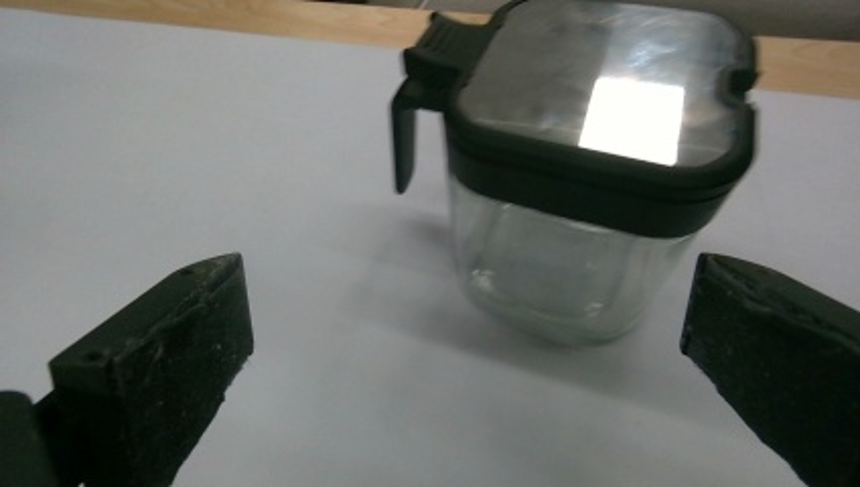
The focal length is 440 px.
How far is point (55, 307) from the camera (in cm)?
19.5
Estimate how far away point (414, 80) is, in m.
0.139
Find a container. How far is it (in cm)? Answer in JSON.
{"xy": [587, 92], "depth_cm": 11.7}
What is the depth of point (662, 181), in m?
0.100
